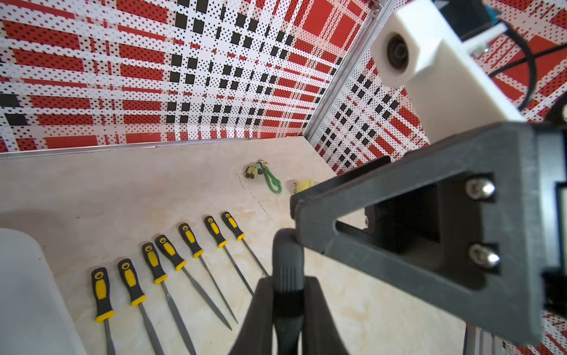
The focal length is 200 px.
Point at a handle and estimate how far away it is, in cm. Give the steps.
Position in the image: (128, 275)
Edge pixels: (123, 259), (139, 303)
Apparent size = √((139 − 123)² + (303 − 259)²) = 47 px
Physical size ≈ 6.1 cm
Distance = focal length × physical size ÷ apparent size = 200 × 6.1 ÷ 47 = 26.0 cm
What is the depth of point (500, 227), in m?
0.065
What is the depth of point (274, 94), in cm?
61.7
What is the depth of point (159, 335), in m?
0.258
